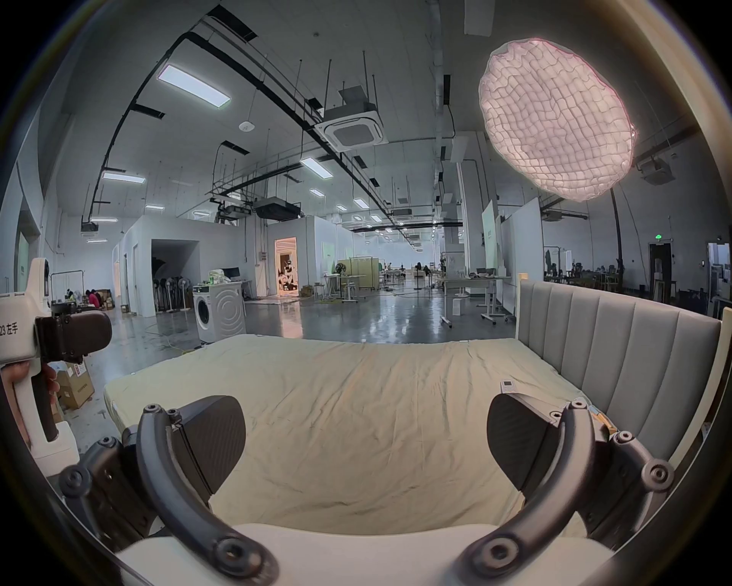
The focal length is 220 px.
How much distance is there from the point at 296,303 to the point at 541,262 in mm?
6255

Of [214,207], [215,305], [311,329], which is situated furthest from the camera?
[214,207]

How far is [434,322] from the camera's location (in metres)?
3.598

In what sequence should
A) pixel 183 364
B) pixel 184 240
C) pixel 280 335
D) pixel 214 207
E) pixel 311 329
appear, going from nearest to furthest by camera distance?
pixel 183 364, pixel 280 335, pixel 311 329, pixel 184 240, pixel 214 207

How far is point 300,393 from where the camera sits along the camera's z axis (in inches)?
28.43

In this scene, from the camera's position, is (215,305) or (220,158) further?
(220,158)

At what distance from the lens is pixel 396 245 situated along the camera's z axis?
25.519 ft

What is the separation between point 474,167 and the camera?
5.319 meters

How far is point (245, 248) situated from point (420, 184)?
755.6cm

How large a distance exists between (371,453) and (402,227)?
7866 millimetres

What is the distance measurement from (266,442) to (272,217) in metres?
8.449

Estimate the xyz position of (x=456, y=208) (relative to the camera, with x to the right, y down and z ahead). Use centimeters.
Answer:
(336.4, -315.9, 724.7)

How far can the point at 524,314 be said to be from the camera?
985 mm

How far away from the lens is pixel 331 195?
26.256ft

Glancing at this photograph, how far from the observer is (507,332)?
258.8 cm

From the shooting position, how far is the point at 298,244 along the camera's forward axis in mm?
7916

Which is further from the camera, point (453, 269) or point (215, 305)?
point (453, 269)

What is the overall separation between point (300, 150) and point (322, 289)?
192.84 inches

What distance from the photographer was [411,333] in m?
3.045

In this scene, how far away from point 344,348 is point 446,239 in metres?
7.235

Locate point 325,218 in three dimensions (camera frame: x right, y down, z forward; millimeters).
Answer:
(-1654, -3056, 8378)

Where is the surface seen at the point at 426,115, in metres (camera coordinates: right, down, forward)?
(1.685, -4.968, 4.546)

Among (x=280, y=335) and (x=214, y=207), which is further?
(x=214, y=207)
